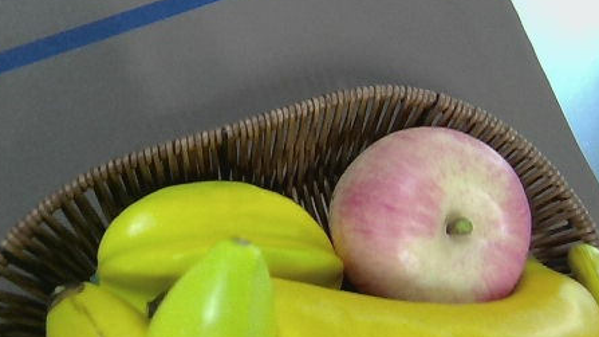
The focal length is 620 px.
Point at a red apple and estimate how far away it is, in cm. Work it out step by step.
Position in the image: (428, 210)
Edges: (330, 214), (529, 214)
Apparent span = 529 - 330 = 199 px
Real span ≈ 8.0 cm
Depth = focal length · real span / apparent span = 620 · 8.0 / 199 = 24.9 cm
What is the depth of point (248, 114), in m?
0.319
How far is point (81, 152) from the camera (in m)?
0.300
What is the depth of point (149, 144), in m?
0.307
